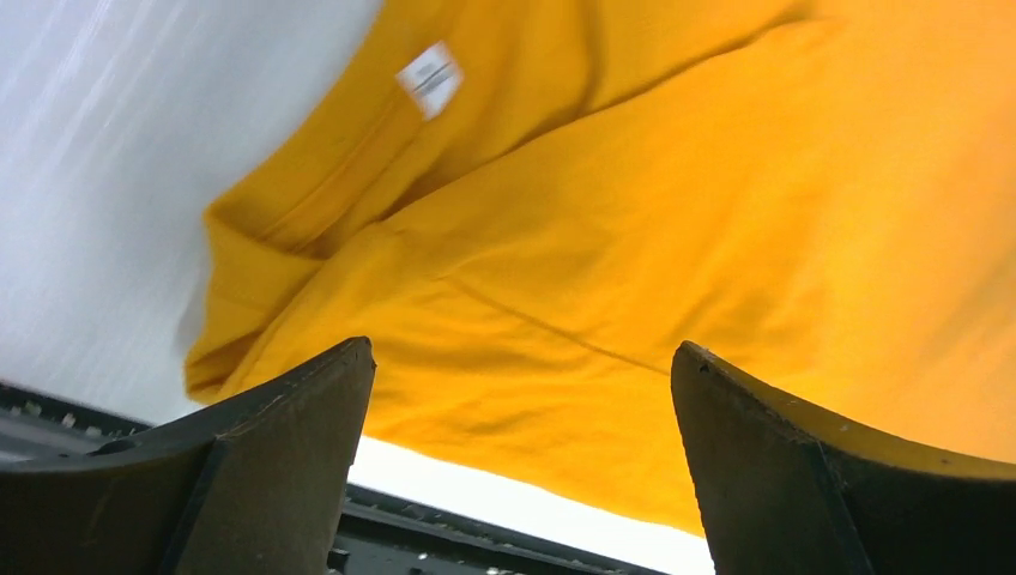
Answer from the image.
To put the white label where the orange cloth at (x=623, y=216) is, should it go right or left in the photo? Right
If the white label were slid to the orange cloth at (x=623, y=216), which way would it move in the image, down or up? Down
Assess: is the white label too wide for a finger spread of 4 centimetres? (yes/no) No
